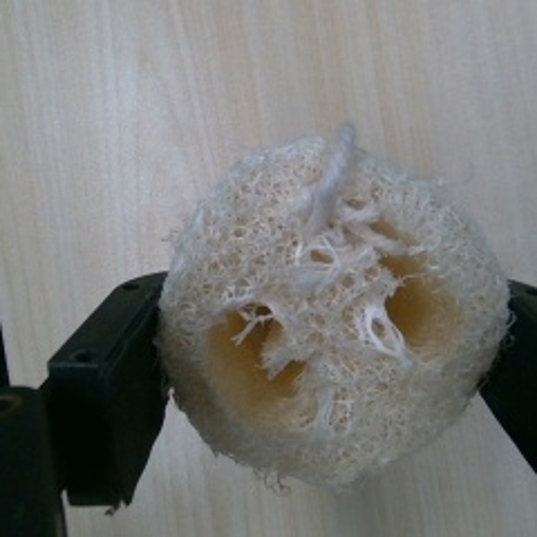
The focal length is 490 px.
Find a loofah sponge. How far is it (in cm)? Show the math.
Position in the image: (334, 300)
Edge pixels: (209, 200), (440, 431)
Span in pixels = √((440 − 209)² + (431 − 200)²) = 327 px
Real span ≈ 4.8 cm
Distance = focal length × real span ÷ span in pixels = 490 × 4.8 ÷ 327 = 7.2 cm
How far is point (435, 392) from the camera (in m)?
0.071
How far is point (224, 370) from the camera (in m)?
0.072
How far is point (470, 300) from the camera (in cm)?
6.9
